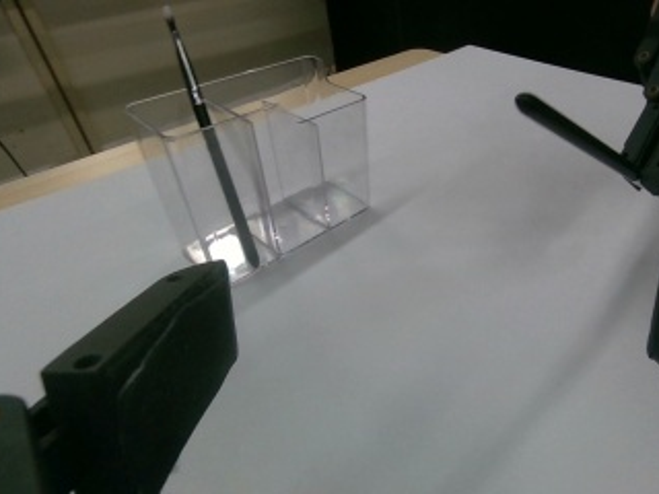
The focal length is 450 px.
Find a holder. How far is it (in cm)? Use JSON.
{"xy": [287, 130], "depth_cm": 25.2}
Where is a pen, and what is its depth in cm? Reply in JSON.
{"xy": [219, 163], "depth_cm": 23.0}
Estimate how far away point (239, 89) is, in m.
0.281
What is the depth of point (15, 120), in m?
1.152
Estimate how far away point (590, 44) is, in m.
1.019
